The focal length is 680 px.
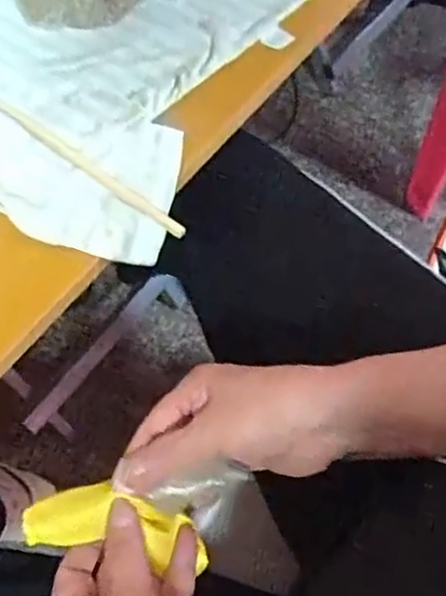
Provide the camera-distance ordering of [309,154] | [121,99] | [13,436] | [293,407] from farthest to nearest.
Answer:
[309,154] → [13,436] → [121,99] → [293,407]

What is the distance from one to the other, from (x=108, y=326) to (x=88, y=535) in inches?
20.32

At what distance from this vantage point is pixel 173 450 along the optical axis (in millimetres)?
378

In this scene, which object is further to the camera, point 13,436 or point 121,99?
point 13,436

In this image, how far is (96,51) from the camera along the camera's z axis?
50.1 centimetres

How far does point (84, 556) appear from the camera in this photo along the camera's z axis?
0.40m

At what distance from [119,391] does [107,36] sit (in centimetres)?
49.6

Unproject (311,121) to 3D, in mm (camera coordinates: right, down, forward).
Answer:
(145, -289, 1098)

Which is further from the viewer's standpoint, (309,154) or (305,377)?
(309,154)

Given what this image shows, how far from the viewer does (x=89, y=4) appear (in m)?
0.51

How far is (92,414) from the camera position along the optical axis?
0.87m

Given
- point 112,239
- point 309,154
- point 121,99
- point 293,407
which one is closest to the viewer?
point 293,407

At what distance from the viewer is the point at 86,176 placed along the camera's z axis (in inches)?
17.50

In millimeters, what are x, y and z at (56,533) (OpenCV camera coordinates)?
(-92, 130, 391)

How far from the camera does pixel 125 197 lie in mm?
442

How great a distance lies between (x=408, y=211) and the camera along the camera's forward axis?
1057 millimetres

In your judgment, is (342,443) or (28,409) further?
(28,409)

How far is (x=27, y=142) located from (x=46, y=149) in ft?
0.05

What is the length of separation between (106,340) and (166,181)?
1.551 ft

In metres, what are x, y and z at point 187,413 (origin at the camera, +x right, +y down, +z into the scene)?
(-0.020, 0.065, 0.391)

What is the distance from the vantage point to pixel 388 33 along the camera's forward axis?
3.642 feet

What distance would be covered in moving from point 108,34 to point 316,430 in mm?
337

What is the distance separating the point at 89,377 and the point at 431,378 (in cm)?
58.6
